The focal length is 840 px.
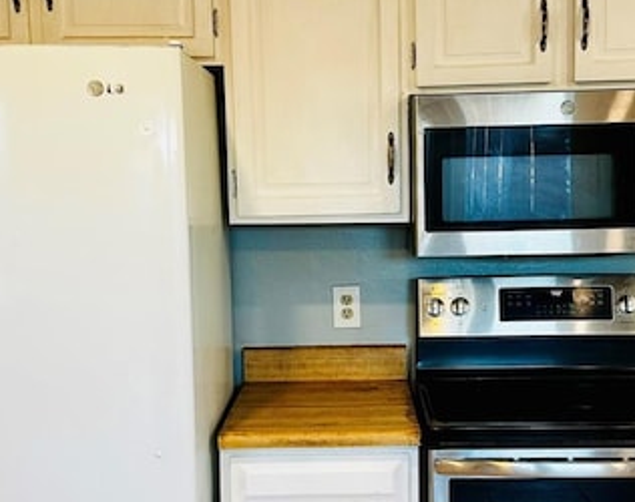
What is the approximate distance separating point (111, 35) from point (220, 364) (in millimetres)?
874

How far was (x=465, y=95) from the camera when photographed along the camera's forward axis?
2.03 meters

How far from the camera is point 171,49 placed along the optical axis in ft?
5.75

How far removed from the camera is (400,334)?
2.43 metres

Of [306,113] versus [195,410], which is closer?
[195,410]

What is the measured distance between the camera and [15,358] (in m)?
1.76

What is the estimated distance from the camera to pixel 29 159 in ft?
5.73

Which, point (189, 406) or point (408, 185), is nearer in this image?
point (189, 406)

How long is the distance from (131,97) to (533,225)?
0.98 meters

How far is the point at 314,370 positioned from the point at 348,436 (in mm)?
547

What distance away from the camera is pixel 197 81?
1.99 meters

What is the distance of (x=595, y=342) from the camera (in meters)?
2.32

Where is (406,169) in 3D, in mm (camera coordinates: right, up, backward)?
(234, 210, -2166)

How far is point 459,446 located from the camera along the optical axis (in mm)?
1835

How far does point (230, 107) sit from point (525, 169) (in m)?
0.77

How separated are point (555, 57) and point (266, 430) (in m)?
1.17

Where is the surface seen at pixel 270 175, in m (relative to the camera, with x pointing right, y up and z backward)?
(-0.12, 0.19, -2.20)

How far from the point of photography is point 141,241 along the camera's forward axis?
176 centimetres

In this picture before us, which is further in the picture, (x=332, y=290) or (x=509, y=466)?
(x=332, y=290)

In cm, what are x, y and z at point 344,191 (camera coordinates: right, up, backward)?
(7, 15, -218)

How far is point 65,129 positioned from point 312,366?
40.3 inches
